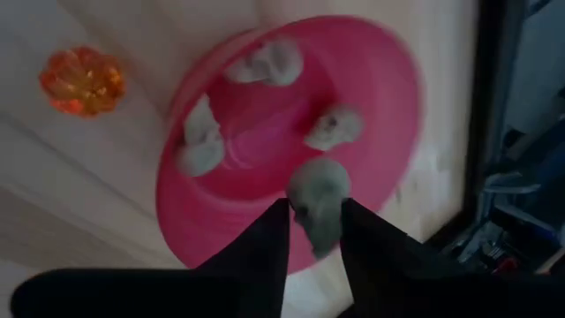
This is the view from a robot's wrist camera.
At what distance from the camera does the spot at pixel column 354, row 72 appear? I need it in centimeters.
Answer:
The spot at pixel column 354, row 72 sits about 13.0 centimeters away.
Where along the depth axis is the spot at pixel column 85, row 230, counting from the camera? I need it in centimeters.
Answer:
Looks like 12.8 centimeters.
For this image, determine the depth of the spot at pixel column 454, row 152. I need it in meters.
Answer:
0.263 meters from the camera.
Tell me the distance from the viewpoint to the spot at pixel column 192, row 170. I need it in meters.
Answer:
0.109 meters or so.
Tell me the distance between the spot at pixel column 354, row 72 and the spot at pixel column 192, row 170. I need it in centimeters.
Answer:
roughly 8.2 centimeters
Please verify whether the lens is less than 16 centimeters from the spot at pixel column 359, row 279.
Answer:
yes
